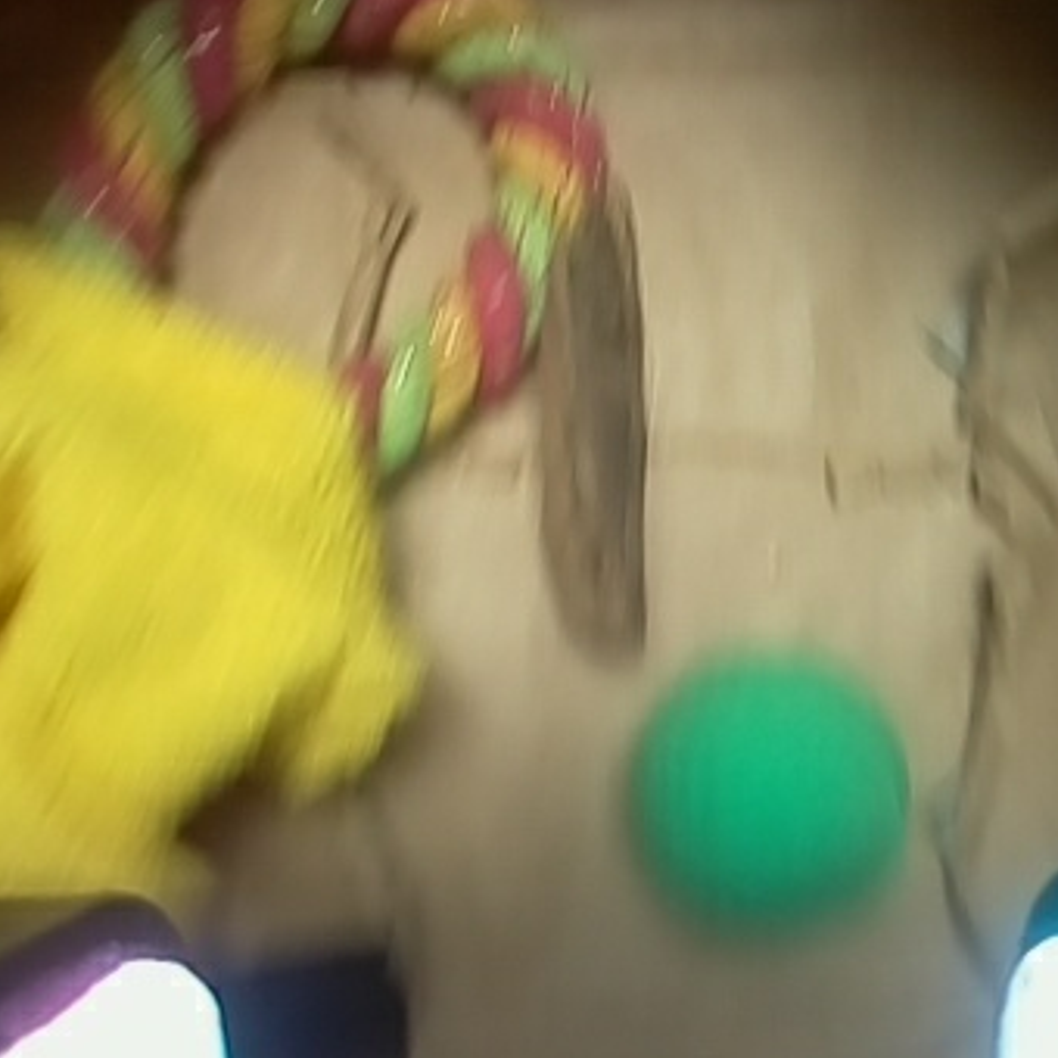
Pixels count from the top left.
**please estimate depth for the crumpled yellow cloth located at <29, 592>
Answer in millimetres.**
111 millimetres.

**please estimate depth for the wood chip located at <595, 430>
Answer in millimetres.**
162 millimetres.

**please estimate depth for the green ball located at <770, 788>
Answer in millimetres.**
143 millimetres.

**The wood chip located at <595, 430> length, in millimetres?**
71 millimetres.

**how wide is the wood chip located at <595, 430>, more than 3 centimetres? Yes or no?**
No.

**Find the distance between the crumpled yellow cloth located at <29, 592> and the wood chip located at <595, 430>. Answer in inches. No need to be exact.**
3 inches.

